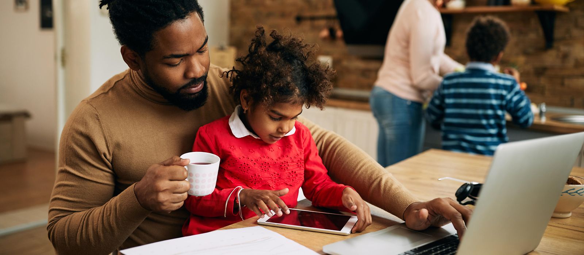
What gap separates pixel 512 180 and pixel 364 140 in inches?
112

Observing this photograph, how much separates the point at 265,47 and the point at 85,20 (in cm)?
262

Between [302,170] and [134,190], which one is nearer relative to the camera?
[134,190]

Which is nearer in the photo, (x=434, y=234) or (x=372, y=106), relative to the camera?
(x=434, y=234)

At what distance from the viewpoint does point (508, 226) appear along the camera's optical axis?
77cm

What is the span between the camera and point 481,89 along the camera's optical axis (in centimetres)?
236

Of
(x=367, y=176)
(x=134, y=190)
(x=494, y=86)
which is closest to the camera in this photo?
(x=134, y=190)

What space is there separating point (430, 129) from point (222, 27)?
238 cm

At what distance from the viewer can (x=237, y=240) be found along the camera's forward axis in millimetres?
917

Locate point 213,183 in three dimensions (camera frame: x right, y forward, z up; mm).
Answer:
(-157, 936, -112)

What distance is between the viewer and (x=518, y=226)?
81 centimetres

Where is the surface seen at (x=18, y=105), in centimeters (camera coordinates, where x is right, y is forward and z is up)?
(-315, 539, 26)

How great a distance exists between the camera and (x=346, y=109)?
3.57 metres

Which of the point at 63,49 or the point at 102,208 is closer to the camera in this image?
the point at 102,208

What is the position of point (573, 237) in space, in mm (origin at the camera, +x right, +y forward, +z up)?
(614, 1021, -241)

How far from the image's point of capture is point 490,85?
2336 millimetres

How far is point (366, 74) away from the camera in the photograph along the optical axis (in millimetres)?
3859

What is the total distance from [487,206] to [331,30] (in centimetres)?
335

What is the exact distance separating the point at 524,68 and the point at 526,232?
2.67 m

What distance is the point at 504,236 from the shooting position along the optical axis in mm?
784

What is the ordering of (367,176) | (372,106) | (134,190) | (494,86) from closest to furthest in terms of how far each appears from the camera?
(134,190) < (367,176) < (494,86) < (372,106)

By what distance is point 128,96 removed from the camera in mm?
1210

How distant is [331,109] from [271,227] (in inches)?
105
